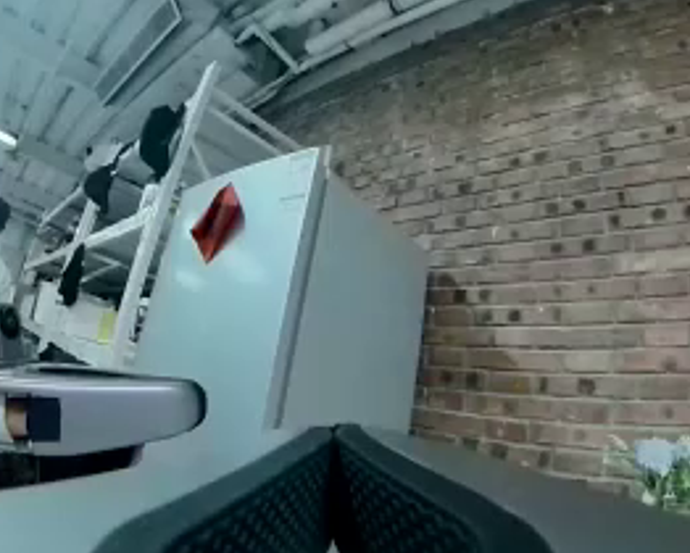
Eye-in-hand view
ok so the spot at (491,167) and the spot at (214,327), which one is further away from the camera in this shot -> the spot at (491,167)
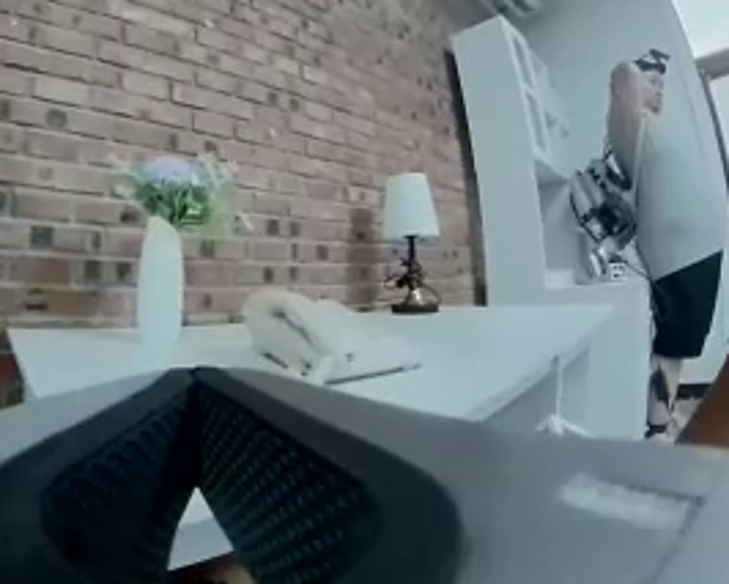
ok so the spot at (195,360) and the spot at (483,207), which one is further away from the camera in this shot -> the spot at (483,207)
